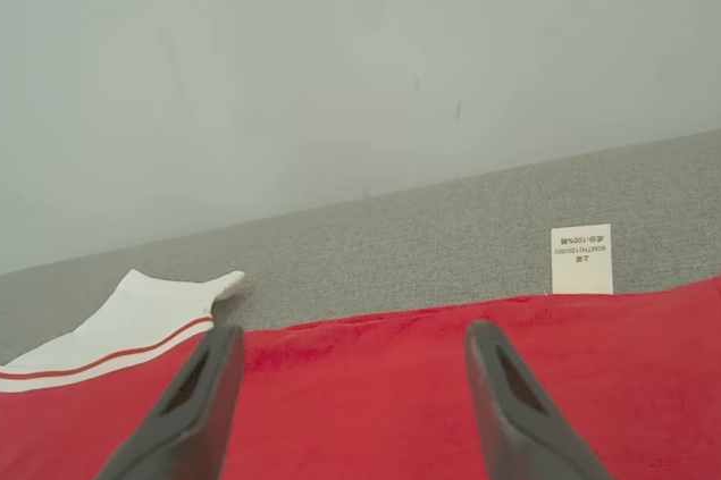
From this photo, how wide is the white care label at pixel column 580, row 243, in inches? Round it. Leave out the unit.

1

